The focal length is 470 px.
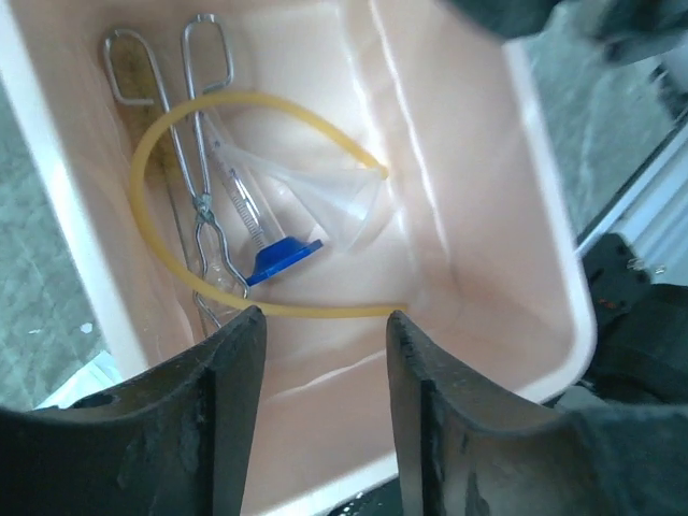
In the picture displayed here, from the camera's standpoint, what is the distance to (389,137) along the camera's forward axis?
1.128 feet

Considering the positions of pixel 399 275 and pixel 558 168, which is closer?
pixel 399 275

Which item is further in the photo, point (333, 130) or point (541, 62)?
point (541, 62)

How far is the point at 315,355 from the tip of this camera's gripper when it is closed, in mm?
191

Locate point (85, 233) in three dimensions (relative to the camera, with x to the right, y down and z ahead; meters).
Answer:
(-0.096, -0.009, 0.172)

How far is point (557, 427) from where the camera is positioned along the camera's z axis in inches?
1.51

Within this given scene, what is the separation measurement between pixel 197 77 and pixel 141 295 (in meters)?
0.16

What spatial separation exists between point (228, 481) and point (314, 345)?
0.23 metres

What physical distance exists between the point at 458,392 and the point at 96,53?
29.6 centimetres

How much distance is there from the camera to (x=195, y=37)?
30.3 centimetres

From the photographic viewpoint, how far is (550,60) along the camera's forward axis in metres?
0.39

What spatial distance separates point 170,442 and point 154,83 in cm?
27.8

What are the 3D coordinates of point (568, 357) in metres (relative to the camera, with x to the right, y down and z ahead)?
(0.114, 0.050, 0.234)

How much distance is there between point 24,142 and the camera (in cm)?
28.9

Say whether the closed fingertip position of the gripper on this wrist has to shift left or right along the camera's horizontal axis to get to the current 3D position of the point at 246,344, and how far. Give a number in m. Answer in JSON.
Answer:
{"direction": "left", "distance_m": 0.019}

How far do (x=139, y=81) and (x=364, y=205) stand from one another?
0.556 ft

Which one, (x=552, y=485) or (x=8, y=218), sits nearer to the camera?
(x=552, y=485)

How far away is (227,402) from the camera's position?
0.10 meters

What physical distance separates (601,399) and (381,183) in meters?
0.21

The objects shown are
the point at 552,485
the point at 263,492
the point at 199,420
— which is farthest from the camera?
the point at 263,492

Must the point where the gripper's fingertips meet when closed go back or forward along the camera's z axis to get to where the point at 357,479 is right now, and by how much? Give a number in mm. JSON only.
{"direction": "forward", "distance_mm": 54}

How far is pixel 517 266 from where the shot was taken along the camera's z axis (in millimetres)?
272

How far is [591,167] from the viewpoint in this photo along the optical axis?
1.335 feet

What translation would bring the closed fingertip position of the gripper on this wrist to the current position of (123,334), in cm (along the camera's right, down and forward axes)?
(-8.0, 1.1, 3.0)

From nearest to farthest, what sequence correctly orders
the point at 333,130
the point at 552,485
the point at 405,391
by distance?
the point at 552,485 → the point at 405,391 → the point at 333,130

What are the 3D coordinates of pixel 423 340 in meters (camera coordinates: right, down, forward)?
(0.019, 0.020, 0.113)

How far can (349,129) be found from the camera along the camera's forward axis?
34.0 cm
